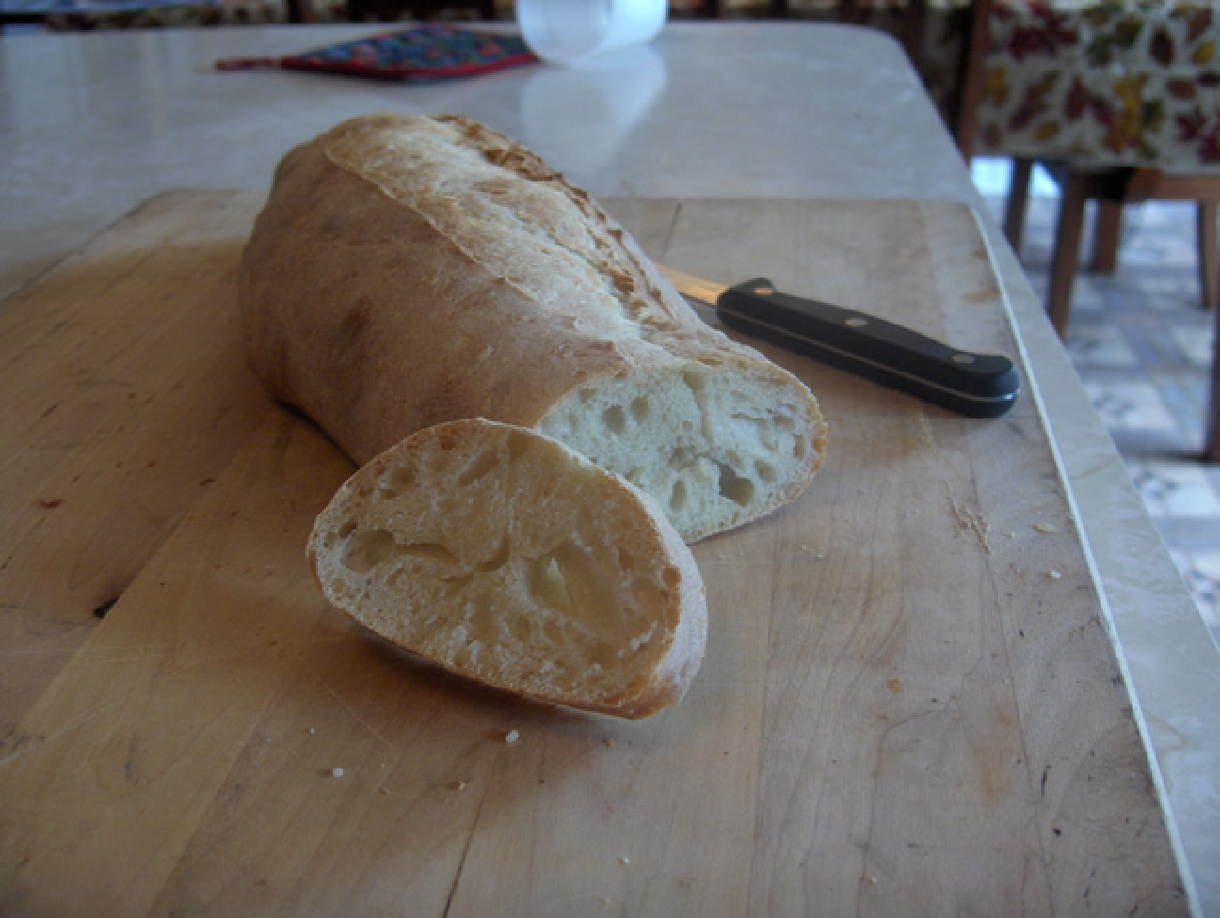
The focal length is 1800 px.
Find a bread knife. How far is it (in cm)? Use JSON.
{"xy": [861, 345], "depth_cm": 65.3}
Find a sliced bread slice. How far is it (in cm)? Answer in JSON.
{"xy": [516, 567], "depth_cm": 51.3}
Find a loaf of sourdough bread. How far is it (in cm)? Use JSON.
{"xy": [507, 318], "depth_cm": 57.7}
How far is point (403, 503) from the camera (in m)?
0.528
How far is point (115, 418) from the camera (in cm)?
64.7
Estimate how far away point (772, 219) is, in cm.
80.0
